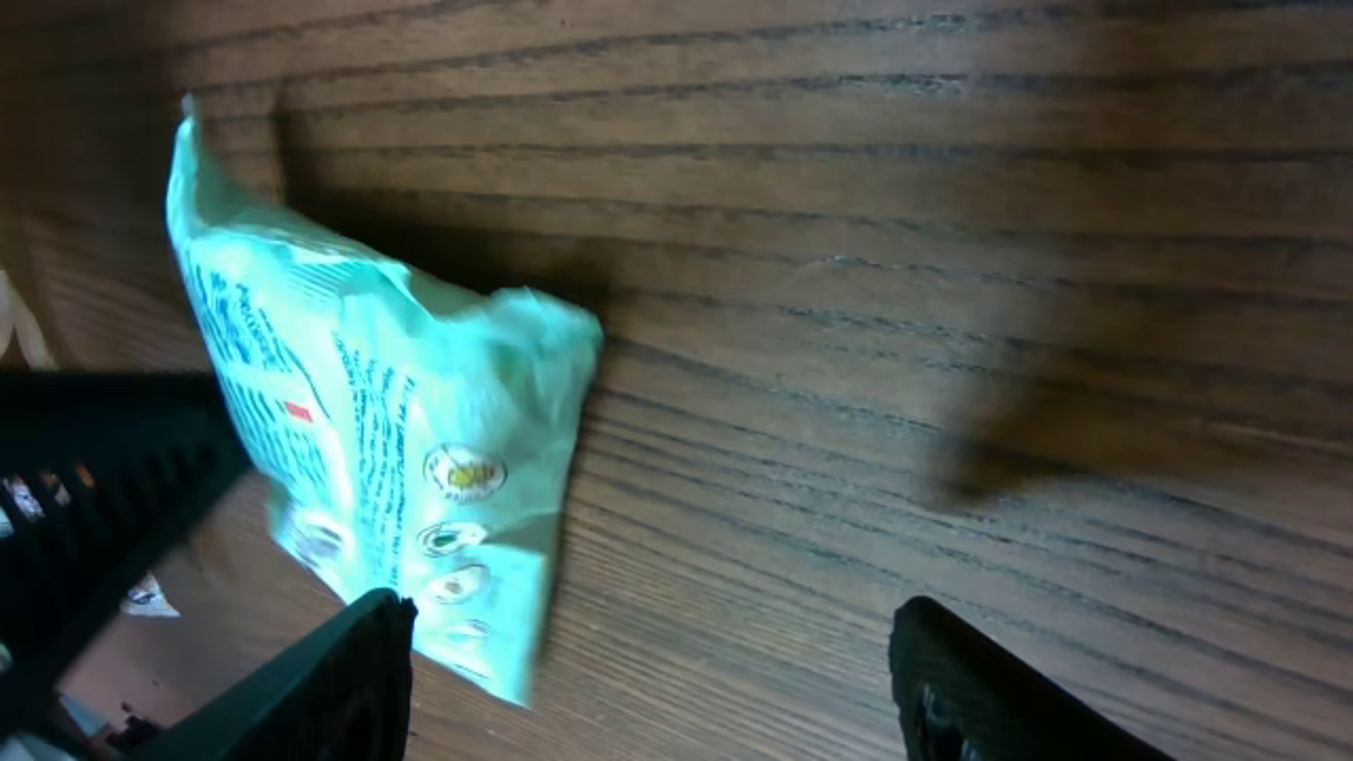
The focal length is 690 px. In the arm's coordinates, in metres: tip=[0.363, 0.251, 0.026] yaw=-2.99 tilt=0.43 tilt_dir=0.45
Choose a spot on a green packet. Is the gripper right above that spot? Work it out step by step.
Green packet: pixel (406, 381)
Spot straight below the gripper: (745, 487)
Gap right in the image ≈ -0.049 m
Gap up in the image ≈ 0.024 m
Image right, in the arm's axes = (cos(yaw), sin(yaw)) = (cos(-2.99), sin(-2.99)) = (-0.989, -0.151)
Image up, in the arm's axes = (-sin(yaw), cos(yaw)) = (0.151, -0.989)
Move = gap right × image right + gap up × image up = -0.049 × (-0.989, -0.151) + 0.024 × (0.151, -0.989) = (0.052, -0.016) m
New position = tip + move = (0.363, 0.251) + (0.052, -0.016) = (0.415, 0.235) m
Distance to move = √(0.052² + (-0.016)²) = 0.054 m
Lined up (within 0.02 m)? 0.054 ≥ 0.02, so no
